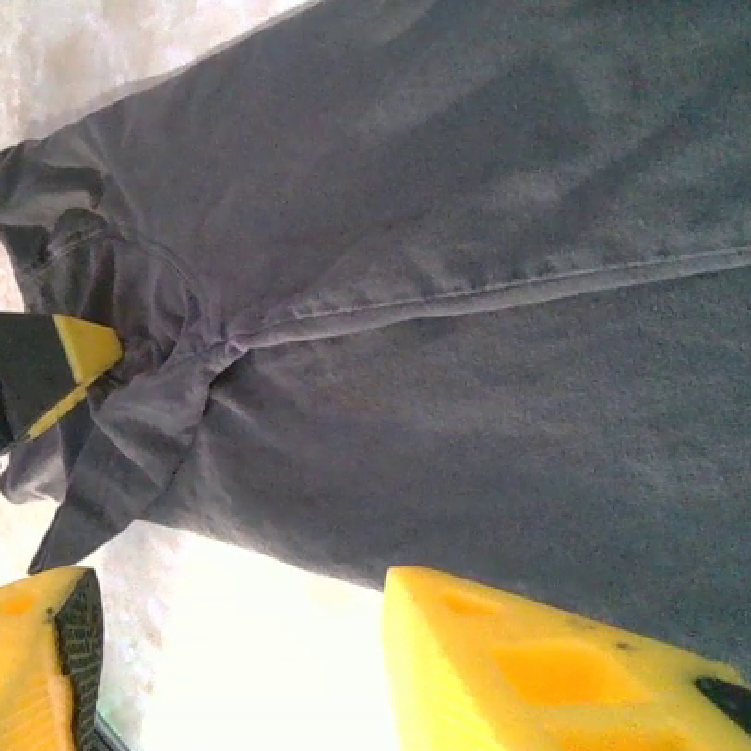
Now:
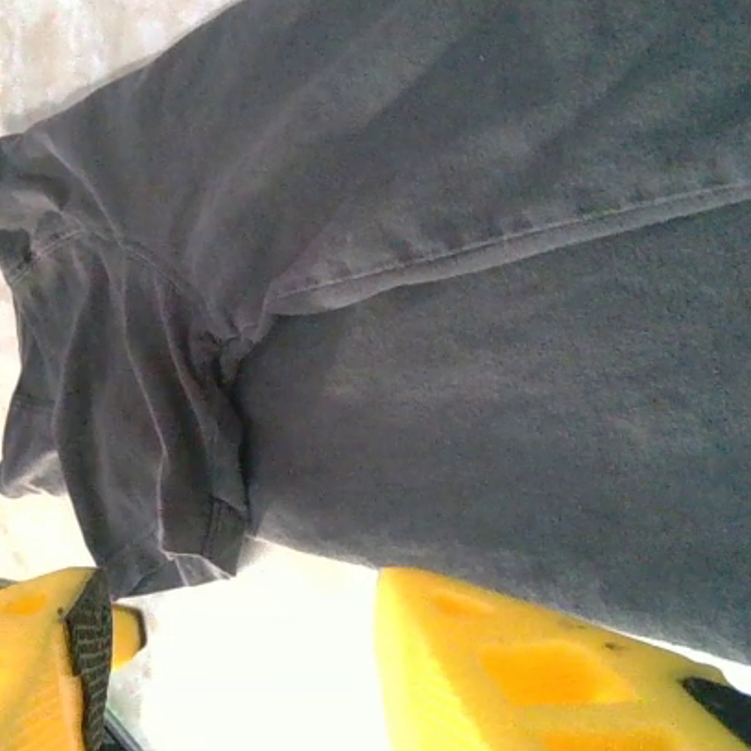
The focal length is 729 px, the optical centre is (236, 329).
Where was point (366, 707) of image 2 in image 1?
[372, 732]
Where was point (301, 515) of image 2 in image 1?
[315, 540]
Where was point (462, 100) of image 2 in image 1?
[492, 147]
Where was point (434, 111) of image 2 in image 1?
[464, 155]
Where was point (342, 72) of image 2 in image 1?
[372, 112]
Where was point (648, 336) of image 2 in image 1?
[669, 384]
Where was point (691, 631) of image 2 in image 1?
hidden
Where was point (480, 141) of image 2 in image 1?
[509, 187]
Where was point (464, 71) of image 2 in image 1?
[495, 119]
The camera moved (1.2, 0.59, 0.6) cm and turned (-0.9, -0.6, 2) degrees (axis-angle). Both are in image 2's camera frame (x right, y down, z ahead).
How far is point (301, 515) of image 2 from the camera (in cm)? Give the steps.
Match in image 1: (315, 540)
Lens distortion: small
Without the rotation = (315, 540) rotated by (0.9, 0.6, -2) degrees = (329, 525)
Disparity in x = 329 - 301 = 28 px
Pixels from centre = 329 - 236 = 93 px
Depth = (focal length * move right - pixels from centre * move ahead) / disparity = (729 * 1.2 - 93 * 0.6) / 28 = (874.8 - 55.8) / 28 = 819 / 28 = 29.2 cm
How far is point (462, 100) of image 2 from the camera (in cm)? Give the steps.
Match in image 1: (492, 147)
Lens distortion: small
Without the rotation = (492, 147) rotated by (0.9, 0.6, -2) degrees = (495, 125)
Disparity in x = 495 - 462 = 33 px
Pixels from centre = 495 - 236 = 259 px
Depth = (focal length * move right - pixels from centre * move ahead) / disparity = (729 * 1.2 - 259 * 0.6) / 33 = (874.8 - 155.4) / 33 = 719.4 / 33 = 21.8 cm
